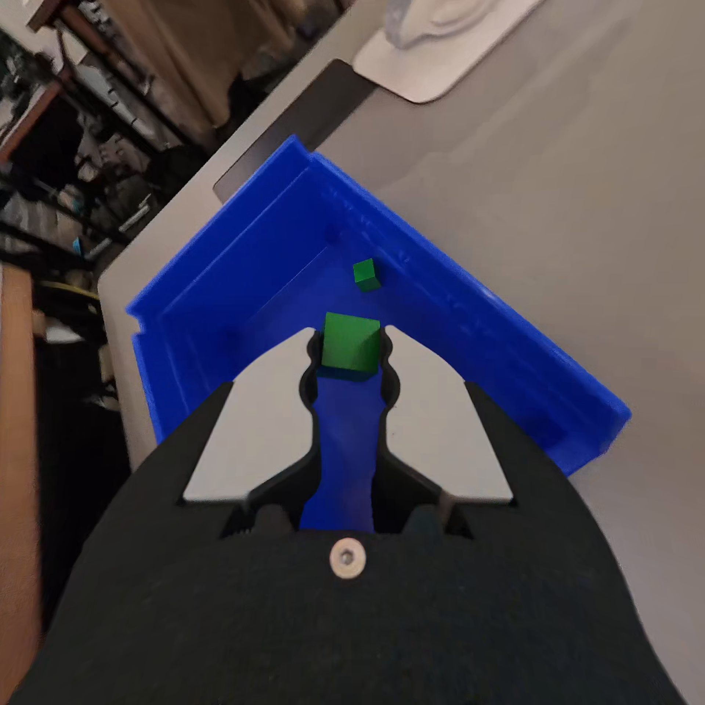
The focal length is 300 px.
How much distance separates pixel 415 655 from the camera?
0.039 metres

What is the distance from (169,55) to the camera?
109.0cm

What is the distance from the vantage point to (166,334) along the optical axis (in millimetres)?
274

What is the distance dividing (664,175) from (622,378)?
155mm

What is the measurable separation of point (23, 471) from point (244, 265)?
0.303 meters

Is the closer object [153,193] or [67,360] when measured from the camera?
[67,360]

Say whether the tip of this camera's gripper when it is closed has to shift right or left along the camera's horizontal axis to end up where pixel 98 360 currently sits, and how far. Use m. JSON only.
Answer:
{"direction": "left", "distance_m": 0.802}

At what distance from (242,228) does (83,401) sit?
32.00 inches

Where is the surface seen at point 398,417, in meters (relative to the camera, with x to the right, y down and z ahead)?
(0.013, 0.018, 0.081)

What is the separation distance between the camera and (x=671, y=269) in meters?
0.198

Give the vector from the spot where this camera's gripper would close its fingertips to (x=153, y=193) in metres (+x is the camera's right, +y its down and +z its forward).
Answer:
(-1.309, -1.039, 1.806)

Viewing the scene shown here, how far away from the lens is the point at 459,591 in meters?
0.045

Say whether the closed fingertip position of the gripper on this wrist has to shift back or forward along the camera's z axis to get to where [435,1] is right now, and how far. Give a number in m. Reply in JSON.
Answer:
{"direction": "forward", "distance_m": 0.206}

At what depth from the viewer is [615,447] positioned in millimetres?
184

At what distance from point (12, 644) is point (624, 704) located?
0.384 metres

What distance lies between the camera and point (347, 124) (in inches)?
14.54

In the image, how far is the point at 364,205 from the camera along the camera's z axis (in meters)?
0.200

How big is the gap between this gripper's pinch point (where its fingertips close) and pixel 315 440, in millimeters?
76

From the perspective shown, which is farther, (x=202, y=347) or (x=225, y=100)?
(x=225, y=100)

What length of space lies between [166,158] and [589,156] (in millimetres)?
2327

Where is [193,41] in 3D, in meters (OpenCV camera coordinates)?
(-0.612, -1.197, 1.138)

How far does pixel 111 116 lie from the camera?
5.642 ft

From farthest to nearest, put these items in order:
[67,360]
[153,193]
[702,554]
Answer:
1. [153,193]
2. [67,360]
3. [702,554]

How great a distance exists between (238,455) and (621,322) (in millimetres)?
251

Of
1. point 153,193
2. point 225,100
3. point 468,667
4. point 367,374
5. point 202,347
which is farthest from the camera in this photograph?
point 153,193

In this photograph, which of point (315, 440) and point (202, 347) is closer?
point (315, 440)

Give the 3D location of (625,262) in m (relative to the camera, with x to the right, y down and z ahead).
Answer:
(0.194, -0.064, 0.210)
